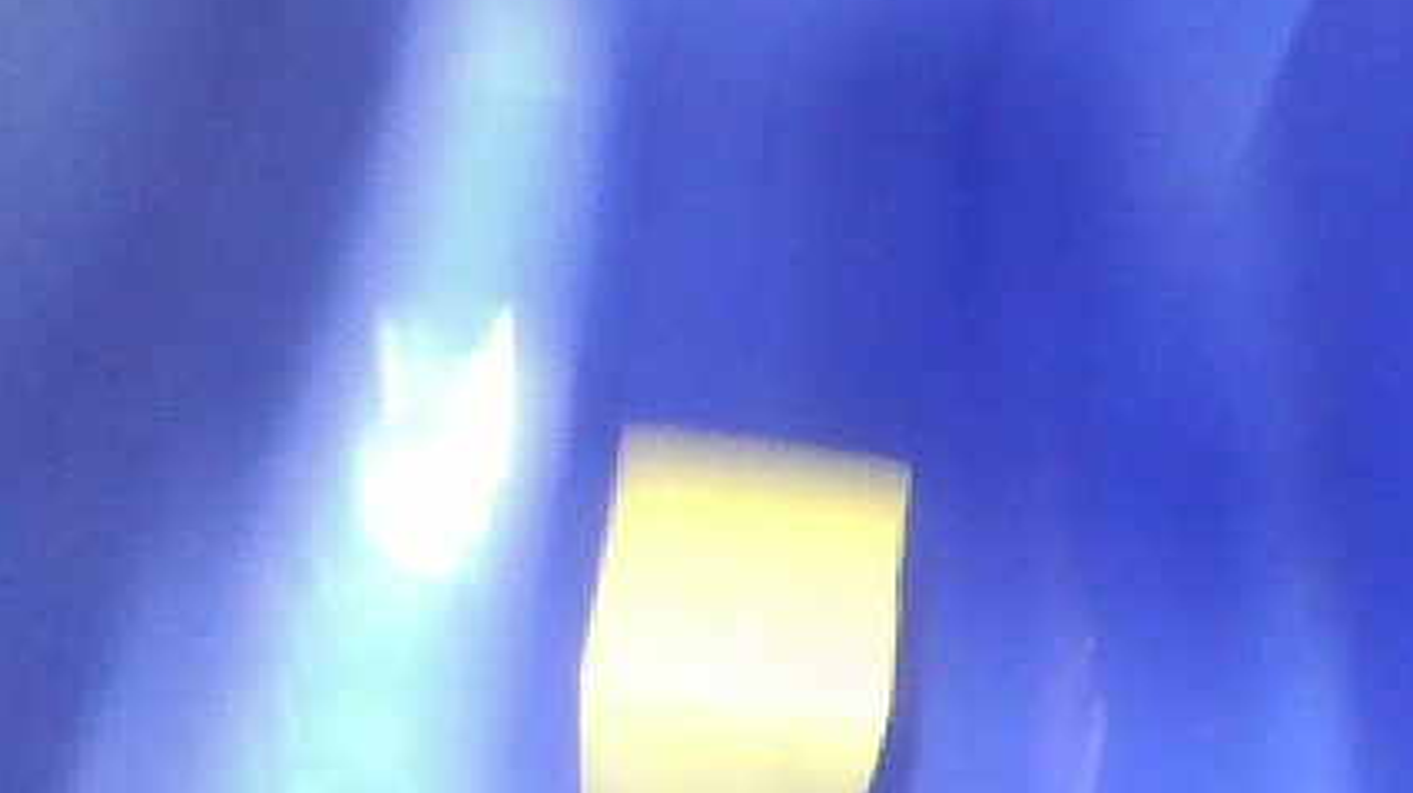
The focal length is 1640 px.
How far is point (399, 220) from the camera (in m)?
0.448
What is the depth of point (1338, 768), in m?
0.374
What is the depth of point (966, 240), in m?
0.475
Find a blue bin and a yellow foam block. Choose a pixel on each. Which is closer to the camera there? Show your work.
Blue bin: pixel (81, 671), depth ≈ 35.5 cm
Yellow foam block: pixel (741, 642), depth ≈ 31.9 cm
Comparison: 31.9 < 35.5
Closer to the camera: yellow foam block
